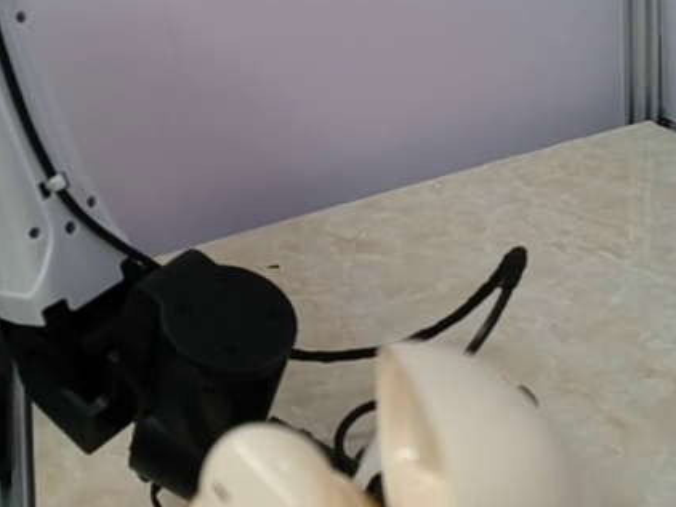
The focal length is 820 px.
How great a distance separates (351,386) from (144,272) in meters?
0.211

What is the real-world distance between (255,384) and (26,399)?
1.170 ft

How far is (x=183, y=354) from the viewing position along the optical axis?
0.308m

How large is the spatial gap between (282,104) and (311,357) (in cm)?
31.8

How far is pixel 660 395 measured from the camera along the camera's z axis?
19.96 inches

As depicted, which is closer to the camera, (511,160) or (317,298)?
(317,298)

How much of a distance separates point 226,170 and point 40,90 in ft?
1.539

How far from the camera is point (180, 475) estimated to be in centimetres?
36.2

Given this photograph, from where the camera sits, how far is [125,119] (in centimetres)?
76.3

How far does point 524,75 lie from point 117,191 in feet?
1.522

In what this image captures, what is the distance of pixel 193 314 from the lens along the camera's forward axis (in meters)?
0.322

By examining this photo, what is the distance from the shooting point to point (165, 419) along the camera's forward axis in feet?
1.122

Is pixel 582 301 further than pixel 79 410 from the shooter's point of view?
Yes

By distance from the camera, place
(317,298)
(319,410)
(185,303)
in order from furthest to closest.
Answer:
(317,298) → (319,410) → (185,303)

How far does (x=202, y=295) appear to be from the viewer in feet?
1.083

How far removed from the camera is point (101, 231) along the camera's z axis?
0.377 m

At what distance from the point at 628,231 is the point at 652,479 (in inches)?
11.93

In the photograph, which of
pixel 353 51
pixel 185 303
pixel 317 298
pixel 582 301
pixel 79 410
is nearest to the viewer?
pixel 185 303

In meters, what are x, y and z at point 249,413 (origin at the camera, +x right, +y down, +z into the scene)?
(-0.036, 0.065, 0.327)

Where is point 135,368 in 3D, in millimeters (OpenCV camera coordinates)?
(-90, 51, 353)

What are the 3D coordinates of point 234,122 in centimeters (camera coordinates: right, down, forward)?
(-10.2, -13.1, 80.4)

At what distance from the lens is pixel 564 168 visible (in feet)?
2.728

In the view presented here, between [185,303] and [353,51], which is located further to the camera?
[353,51]
